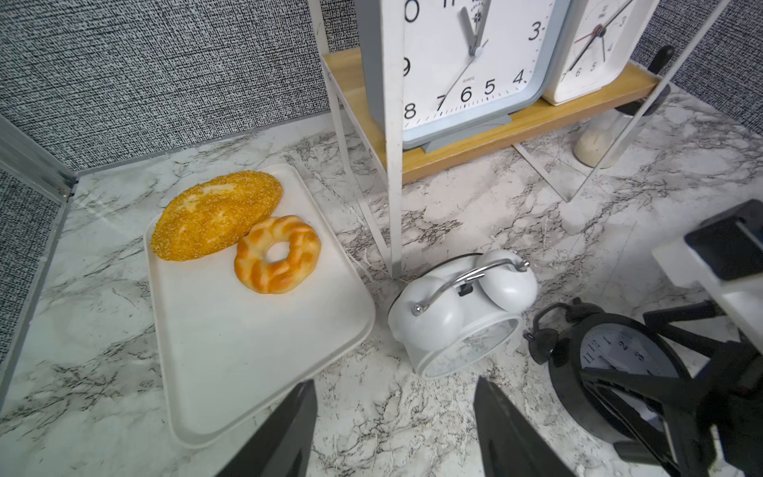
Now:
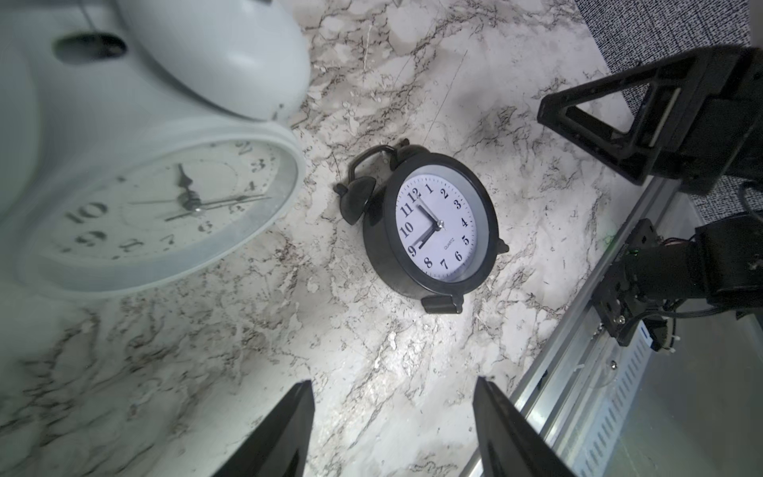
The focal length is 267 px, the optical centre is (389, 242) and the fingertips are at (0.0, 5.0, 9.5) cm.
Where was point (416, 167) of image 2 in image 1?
[594, 324]
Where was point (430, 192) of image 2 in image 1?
[608, 344]
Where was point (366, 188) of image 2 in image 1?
[551, 338]
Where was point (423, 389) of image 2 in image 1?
out of view
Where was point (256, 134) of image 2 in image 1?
[511, 316]
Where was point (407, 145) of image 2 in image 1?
[580, 303]
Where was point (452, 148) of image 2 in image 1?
[630, 304]
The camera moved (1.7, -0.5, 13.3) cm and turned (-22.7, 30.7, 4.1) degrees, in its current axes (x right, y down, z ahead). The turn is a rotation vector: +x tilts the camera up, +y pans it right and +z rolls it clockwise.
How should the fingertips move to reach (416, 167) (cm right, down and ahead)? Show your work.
In image 1: (594, 324)
Lens distortion: small, but non-square pixels can throw off triangulation
Estimated depth ≈ 19.0 cm
Right of the camera ≈ 1.9 cm
Down from the camera ≈ -5.0 cm
Offset = (right, down, depth) − fingertips = (1.9, -5.0, 19.0) − (0.0, 5.0, 9.5) = (1.9, -10.0, 9.5) cm
Is that point where the fingertips would close? no
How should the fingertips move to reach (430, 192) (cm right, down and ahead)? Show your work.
In image 1: (608, 344)
Lens distortion: small, but non-square pixels can throw off triangulation
Estimated depth ≈ 20.3 cm
Right of the camera ≈ 3.1 cm
Down from the camera ≈ -3.6 cm
Offset = (right, down, depth) − fingertips = (3.1, -3.6, 20.3) − (0.0, 5.0, 9.5) = (3.1, -8.6, 10.8) cm
Is that point where the fingertips would close? no
